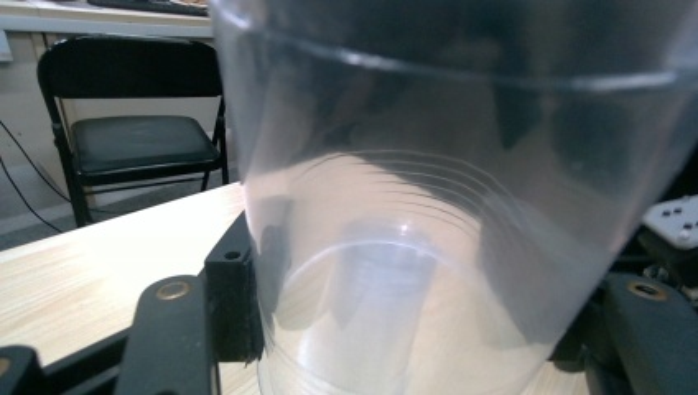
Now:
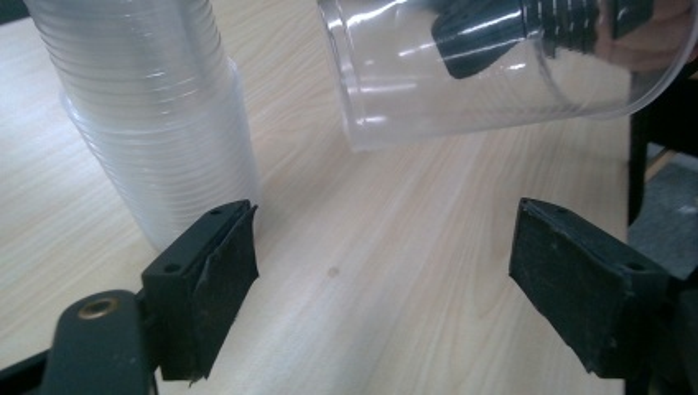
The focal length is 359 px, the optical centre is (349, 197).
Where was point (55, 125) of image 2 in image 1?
hidden
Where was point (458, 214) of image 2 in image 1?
out of view
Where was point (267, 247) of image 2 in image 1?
out of view
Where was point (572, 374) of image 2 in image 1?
out of view
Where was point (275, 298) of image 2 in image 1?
out of view
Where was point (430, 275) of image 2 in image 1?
out of view
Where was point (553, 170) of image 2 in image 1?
out of view
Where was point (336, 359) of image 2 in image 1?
out of view
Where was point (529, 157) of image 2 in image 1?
out of view
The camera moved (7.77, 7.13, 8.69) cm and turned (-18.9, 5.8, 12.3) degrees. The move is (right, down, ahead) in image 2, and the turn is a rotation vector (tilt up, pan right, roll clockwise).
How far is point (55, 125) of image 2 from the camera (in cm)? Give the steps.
Same point in image 1: hidden, so can't triangulate
Depth by eye ≈ 27.2 cm
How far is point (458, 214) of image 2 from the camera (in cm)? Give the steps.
Same point in image 1: out of view, so can't triangulate
Depth by eye ≈ 23.8 cm
